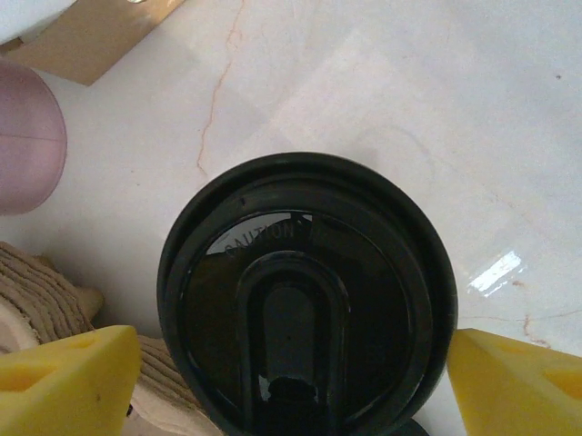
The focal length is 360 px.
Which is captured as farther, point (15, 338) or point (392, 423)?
point (15, 338)

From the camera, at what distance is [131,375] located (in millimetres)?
91

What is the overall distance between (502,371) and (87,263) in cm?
24.6

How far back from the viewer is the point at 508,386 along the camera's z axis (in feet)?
0.227

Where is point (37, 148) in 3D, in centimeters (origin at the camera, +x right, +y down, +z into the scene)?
(-14.9, -4.1, 21.0)

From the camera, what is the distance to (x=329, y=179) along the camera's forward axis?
99mm

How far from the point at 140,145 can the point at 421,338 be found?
0.198 metres

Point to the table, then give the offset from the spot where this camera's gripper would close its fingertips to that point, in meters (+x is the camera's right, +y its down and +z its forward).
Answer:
(496, 268), offset (0.113, -0.006, 0.103)

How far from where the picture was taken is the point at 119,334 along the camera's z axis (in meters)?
0.085

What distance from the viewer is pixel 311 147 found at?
0.205 metres

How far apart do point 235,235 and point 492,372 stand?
67 mm

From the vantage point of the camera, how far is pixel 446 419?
212mm

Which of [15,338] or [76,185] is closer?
[15,338]

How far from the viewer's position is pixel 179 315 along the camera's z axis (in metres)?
0.101

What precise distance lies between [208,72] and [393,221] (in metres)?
0.160

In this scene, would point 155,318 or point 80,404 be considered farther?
point 155,318

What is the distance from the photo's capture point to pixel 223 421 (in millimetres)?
97

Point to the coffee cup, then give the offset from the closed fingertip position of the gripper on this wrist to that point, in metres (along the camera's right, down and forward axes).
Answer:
(300, 300), offset (0.002, -0.013, -0.003)

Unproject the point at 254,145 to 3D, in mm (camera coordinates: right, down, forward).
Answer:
(-21, -42, 210)
